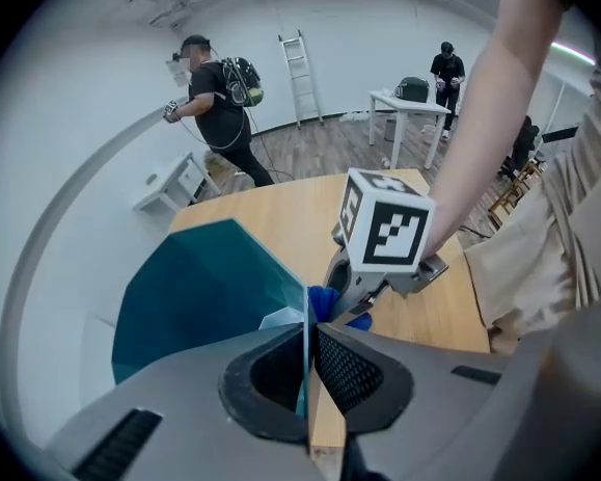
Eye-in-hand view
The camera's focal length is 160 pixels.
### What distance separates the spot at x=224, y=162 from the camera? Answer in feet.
About 9.0 ft

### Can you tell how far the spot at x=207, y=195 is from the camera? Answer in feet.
About 7.7 ft

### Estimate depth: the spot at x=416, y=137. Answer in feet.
About 6.7 ft

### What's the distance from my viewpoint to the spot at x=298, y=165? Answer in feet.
About 7.1 ft

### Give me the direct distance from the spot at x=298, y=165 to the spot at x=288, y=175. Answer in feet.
About 0.8 ft

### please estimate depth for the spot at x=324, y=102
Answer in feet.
About 9.1 ft

